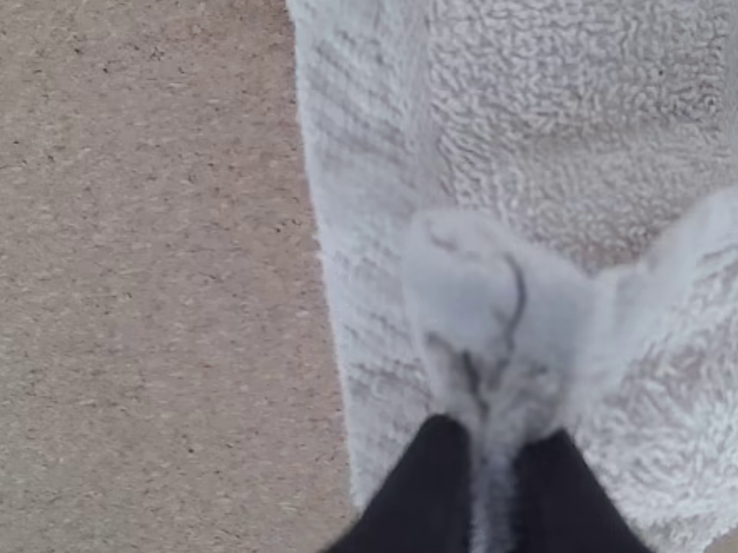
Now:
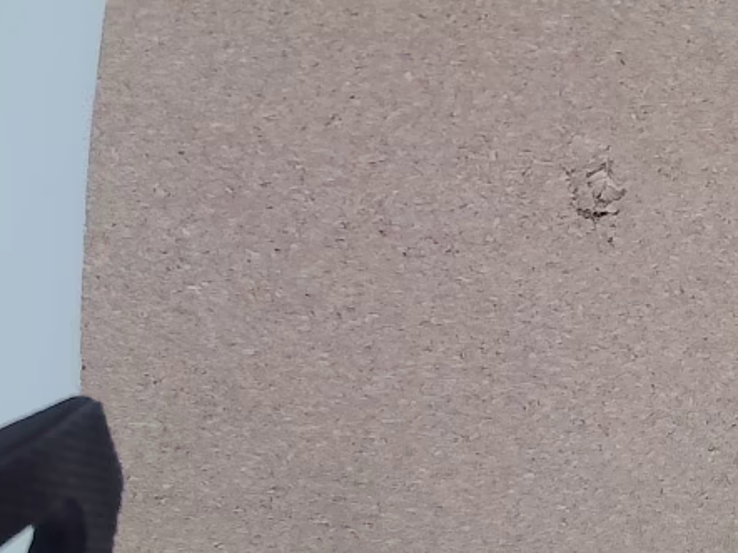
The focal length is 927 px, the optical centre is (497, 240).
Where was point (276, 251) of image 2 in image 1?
out of view
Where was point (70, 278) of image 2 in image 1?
out of view
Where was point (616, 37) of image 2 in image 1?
out of view
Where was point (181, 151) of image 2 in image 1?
out of view
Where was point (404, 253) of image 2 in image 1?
[105, 67]
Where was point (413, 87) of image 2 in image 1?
out of view
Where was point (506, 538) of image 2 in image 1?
[298, 396]
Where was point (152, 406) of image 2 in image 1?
out of view
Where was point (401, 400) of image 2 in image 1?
[135, 243]
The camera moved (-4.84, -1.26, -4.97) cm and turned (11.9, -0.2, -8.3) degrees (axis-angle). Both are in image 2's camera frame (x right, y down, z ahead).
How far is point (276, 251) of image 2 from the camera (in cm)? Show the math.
Same point in image 1: out of view, so can't triangulate
Depth by eye ~ 20.6 cm
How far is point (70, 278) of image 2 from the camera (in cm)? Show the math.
Same point in image 1: out of view, so can't triangulate
Depth by eye ~ 20.3 cm
